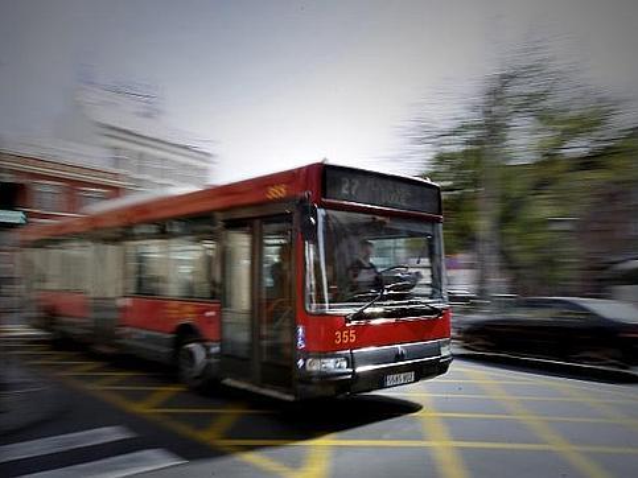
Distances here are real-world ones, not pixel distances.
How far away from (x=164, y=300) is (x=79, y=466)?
382 cm

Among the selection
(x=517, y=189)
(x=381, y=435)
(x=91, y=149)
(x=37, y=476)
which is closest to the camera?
(x=37, y=476)

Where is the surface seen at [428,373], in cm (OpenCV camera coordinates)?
(133, 162, 692)

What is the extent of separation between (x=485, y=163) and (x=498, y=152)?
1.99ft

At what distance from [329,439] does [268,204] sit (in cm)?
275

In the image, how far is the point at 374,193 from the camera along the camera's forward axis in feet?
22.0

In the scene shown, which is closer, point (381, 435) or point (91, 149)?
point (381, 435)

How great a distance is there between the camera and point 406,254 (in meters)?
6.92

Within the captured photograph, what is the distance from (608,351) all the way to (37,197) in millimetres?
29588

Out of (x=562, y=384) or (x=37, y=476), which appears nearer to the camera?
(x=37, y=476)

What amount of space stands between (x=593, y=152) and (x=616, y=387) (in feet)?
43.0

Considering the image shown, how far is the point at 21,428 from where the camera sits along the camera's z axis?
6.34 m

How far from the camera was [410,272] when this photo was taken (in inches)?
272

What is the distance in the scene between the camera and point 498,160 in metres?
20.9

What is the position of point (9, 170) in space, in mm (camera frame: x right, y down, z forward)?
(-4489, -987, 8307)

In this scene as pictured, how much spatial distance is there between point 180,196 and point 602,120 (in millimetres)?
16447

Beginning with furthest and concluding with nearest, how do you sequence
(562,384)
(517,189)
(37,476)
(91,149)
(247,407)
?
(91,149) → (517,189) → (562,384) → (247,407) → (37,476)

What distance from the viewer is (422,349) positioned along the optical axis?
22.5 ft

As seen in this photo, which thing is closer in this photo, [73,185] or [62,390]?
[62,390]

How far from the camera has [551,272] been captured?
24089 mm

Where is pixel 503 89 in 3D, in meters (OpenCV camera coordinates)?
(6.70, -5.43, 20.74)

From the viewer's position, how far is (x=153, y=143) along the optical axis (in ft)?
110

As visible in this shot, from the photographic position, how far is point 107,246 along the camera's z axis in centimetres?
1055
